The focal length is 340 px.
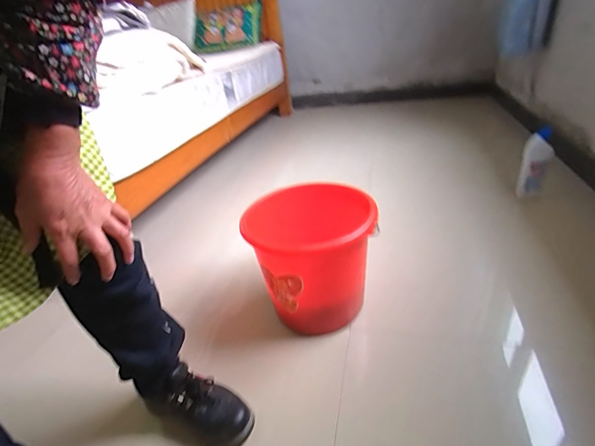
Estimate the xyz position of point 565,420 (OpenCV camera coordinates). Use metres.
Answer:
(0.865, 0.639, 1.112)

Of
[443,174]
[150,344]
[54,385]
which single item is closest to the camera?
[150,344]

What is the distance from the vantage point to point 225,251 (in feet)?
4.368

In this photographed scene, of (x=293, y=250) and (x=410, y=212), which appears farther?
(x=410, y=212)

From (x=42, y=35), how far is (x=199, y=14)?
7.639 feet

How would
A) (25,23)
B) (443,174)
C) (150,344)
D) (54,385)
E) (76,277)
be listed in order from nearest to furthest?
(25,23), (76,277), (150,344), (54,385), (443,174)

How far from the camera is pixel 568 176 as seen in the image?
1.312 meters

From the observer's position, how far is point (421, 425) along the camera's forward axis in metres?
0.758

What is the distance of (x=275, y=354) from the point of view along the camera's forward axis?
2.832 ft

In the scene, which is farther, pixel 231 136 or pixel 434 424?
pixel 231 136

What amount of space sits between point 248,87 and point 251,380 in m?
1.505

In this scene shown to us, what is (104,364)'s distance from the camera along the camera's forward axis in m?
0.820

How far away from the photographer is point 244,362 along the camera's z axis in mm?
861

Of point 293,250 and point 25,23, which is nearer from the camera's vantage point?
point 25,23

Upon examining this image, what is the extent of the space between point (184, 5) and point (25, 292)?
247.8cm

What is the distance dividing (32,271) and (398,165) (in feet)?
6.237

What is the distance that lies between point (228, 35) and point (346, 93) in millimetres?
933

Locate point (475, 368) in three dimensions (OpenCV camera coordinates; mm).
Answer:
(395, 322, 764)

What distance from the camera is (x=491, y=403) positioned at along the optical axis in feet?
2.445

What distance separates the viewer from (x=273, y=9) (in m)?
2.164

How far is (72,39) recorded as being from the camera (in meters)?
0.331

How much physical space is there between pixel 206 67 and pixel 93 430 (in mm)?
1326

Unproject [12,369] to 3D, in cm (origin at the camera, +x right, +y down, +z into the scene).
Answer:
(-60.3, 31.0, 72.9)
